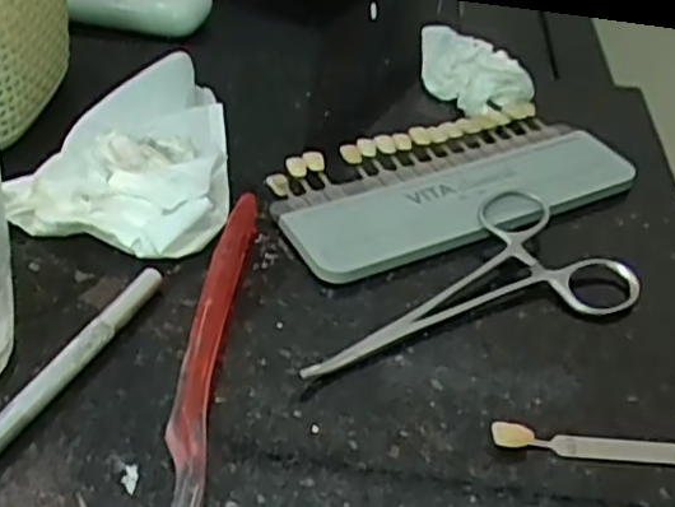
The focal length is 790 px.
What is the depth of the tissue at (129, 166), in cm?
31.9
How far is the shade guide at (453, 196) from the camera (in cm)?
31.8
